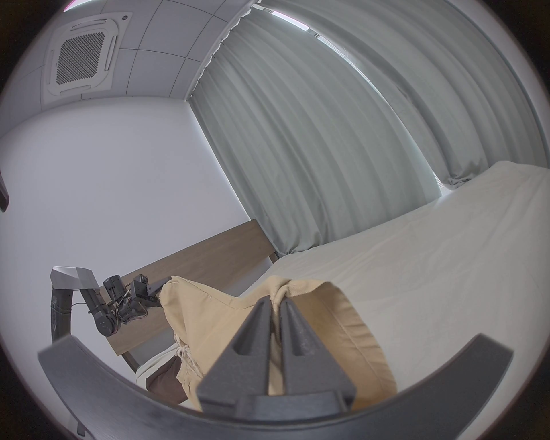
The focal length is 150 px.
The 3D distance between point (263, 223) and point (355, 165) comes to 966 millimetres.
Along the camera's viewing axis, point (282, 251) is 1447 millimetres out.
The camera's distance to point (274, 116) is greater than its distance to point (341, 133) by 213 millimetres.
